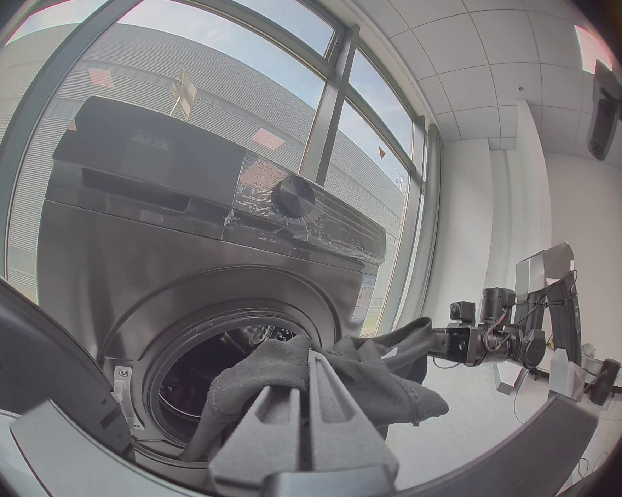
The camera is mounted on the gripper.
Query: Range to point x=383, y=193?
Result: 66 in.
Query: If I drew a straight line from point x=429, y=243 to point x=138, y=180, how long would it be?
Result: 98 in.
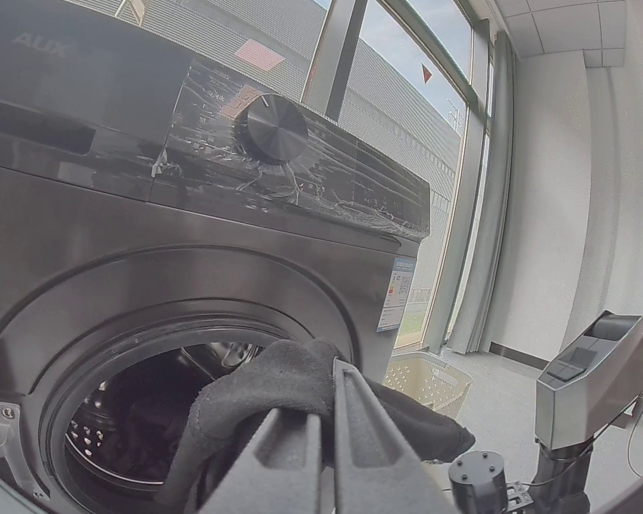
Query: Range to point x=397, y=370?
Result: 37 in.
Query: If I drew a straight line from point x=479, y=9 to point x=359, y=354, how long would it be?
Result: 115 in.
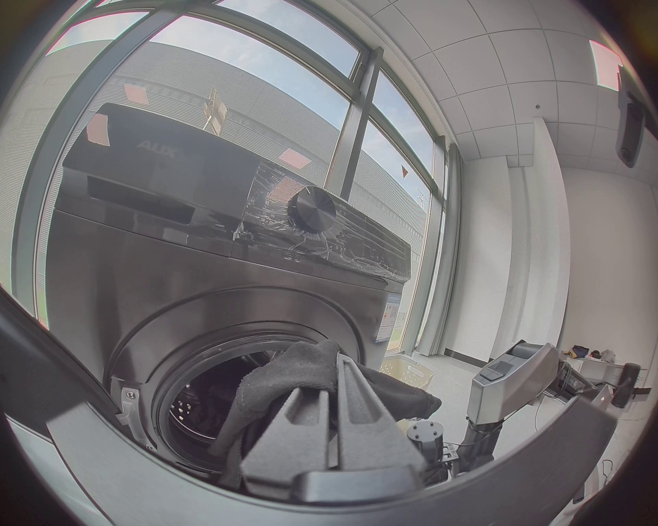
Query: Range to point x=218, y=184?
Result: 6 in.
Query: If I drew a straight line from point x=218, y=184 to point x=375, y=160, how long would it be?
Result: 55 in.
